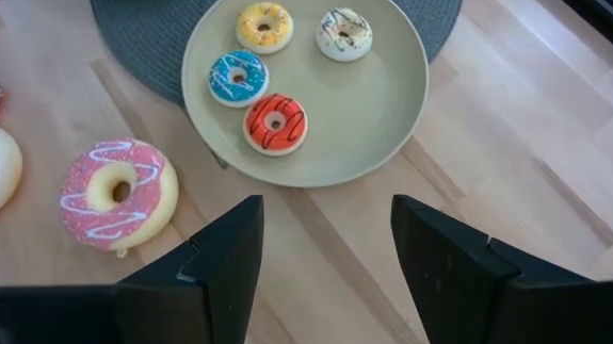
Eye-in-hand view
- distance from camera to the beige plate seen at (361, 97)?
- The range from the camera to the beige plate seen at (361, 97) is 11.6 in.
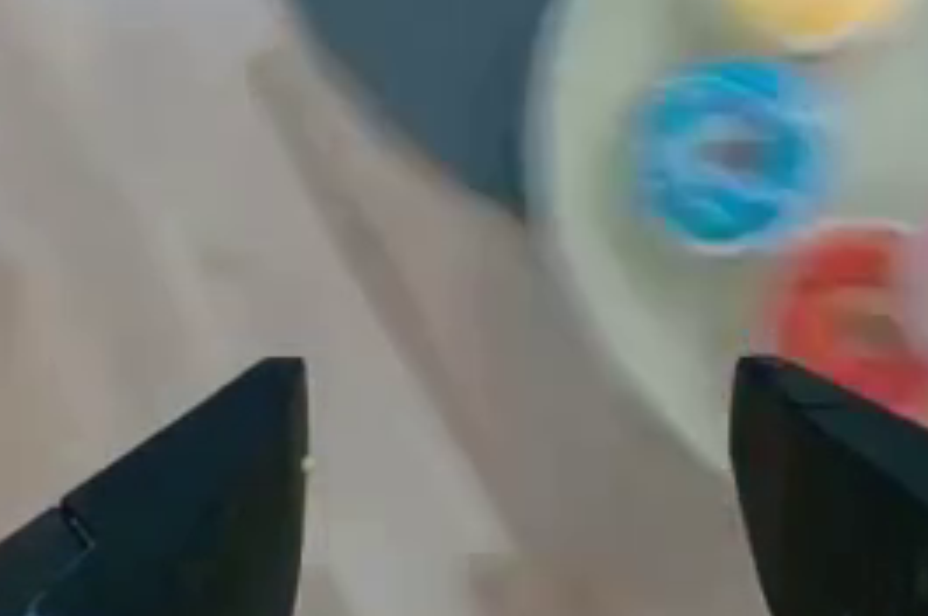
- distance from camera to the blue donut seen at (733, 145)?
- The range from the camera to the blue donut seen at (733, 145) is 10.6 in.
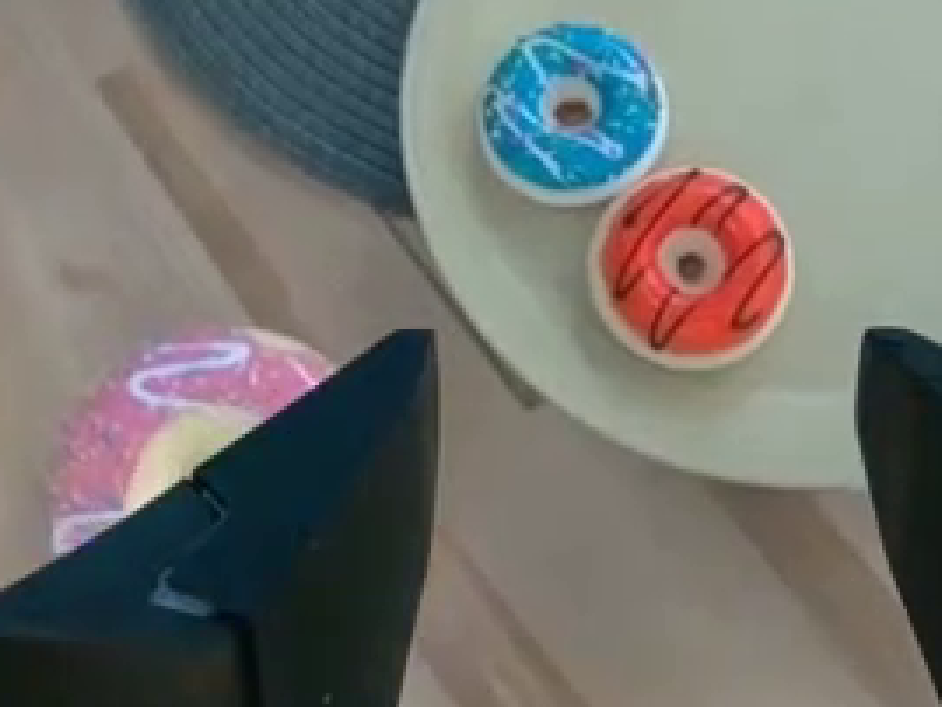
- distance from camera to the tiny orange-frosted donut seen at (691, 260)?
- The range from the camera to the tiny orange-frosted donut seen at (691, 260) is 10.9 in.
